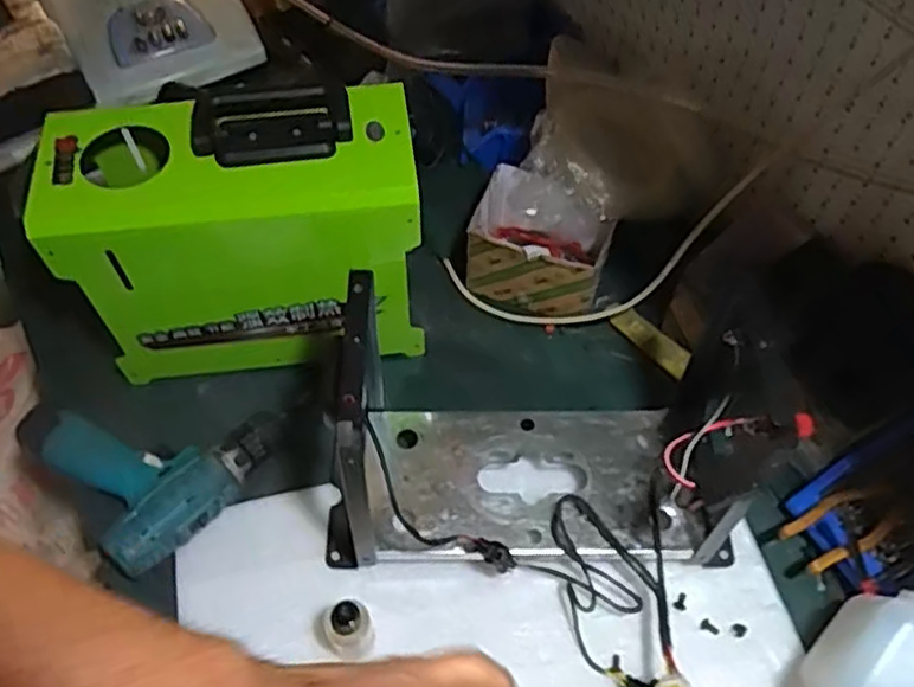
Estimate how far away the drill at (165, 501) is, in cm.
72.3
